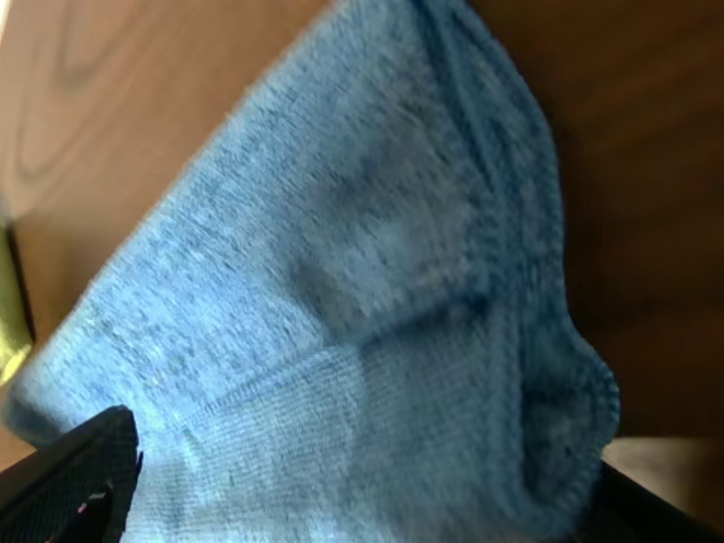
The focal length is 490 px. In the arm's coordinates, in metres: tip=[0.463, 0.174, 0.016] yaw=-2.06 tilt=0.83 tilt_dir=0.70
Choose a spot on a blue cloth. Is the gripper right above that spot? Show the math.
Blue cloth: at (320, 326)
Going straight down, the gripper lands at: (381, 418)
Gap right in the image ≈ -0.021 m
Gap up in the image ≈ 0.016 m
Image right, in the arm's axes = (cos(yaw), sin(yaw)) = (cos(-2.06), sin(-2.06)) = (-0.470, -0.883)
Image up, in the arm's axes = (-sin(yaw), cos(yaw)) = (0.883, -0.470)
Move = gap right · image right + gap up · image up = -0.021 · (-0.470, -0.883) + 0.016 · (0.883, -0.470) = (0.024, 0.011) m
New position = tip + move = (0.463, 0.174) + (0.024, 0.011) = (0.487, 0.185) m
Length of the move = √(0.024² + 0.011²) = 0.026 m
Lined up (within 0.02 m)? 0.026 ≥ 0.02, so no
